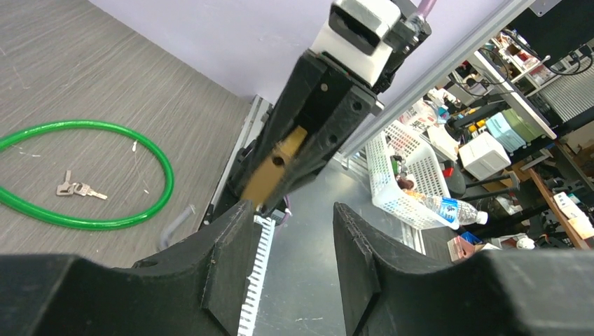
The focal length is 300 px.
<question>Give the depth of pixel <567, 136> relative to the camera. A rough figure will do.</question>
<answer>429 centimeters from the camera.</answer>
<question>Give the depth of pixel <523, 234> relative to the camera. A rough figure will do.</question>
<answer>304 centimeters from the camera.</answer>
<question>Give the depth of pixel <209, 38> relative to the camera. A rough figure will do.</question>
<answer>68 centimeters from the camera.</answer>
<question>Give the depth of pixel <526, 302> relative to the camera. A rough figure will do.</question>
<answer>3 centimeters from the camera.</answer>
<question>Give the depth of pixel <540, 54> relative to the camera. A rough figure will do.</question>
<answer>70 centimeters from the camera.</answer>
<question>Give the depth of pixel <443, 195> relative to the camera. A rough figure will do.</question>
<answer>87 centimeters from the camera.</answer>
